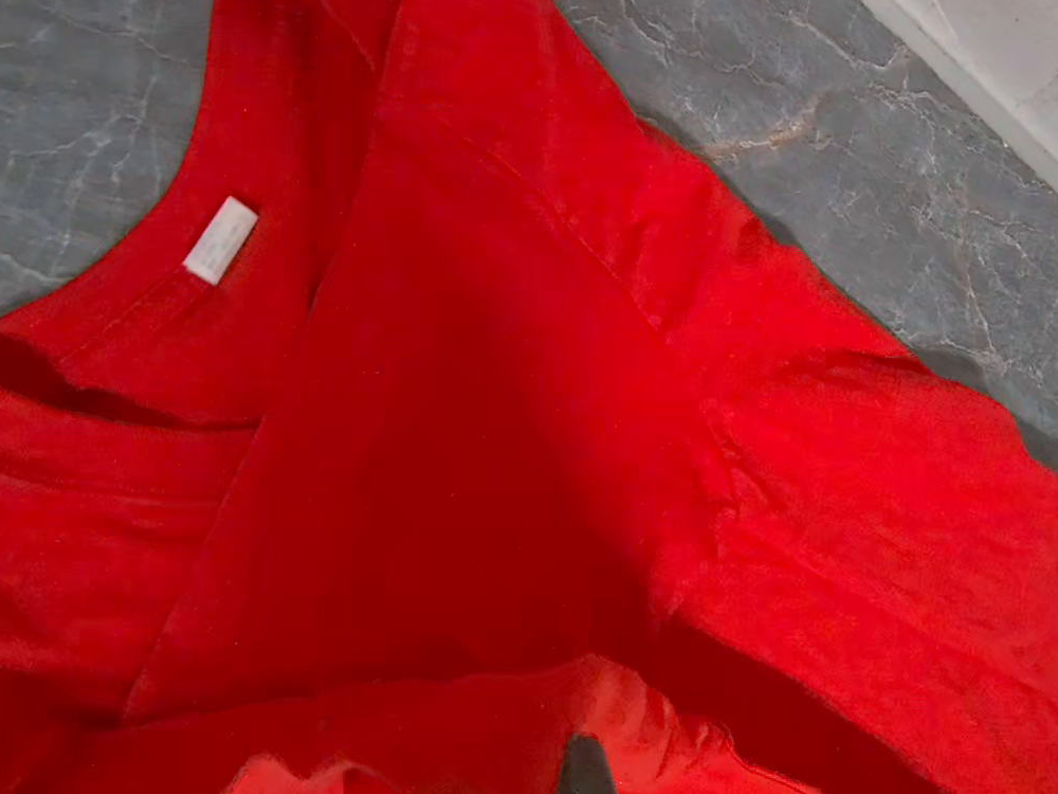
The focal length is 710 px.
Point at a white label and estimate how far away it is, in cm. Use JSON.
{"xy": [233, 220], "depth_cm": 23.3}
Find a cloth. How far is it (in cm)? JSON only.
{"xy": [523, 472], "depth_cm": 27.3}
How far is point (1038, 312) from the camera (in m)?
0.383
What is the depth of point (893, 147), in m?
0.346
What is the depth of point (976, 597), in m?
0.358
